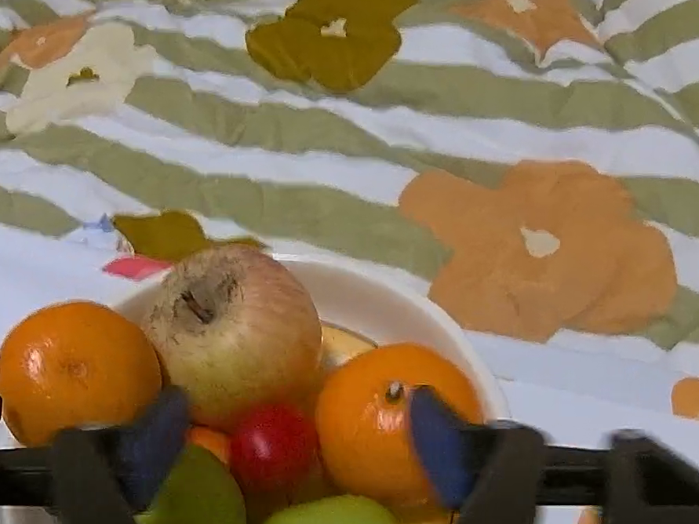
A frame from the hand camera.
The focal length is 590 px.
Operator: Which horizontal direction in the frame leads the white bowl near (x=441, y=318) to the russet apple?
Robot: Left
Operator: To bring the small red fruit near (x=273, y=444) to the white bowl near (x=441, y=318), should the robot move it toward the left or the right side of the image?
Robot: Right
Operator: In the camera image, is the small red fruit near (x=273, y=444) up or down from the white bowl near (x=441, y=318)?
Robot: Down
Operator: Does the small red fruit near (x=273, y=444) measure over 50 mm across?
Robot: No
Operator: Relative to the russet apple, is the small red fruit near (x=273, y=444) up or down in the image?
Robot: Down
